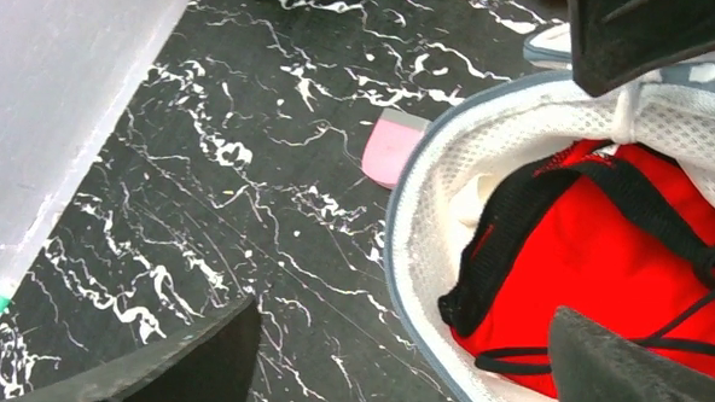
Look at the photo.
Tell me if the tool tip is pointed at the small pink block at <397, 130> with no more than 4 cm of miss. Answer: no
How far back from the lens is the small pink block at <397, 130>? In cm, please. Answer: 36.7
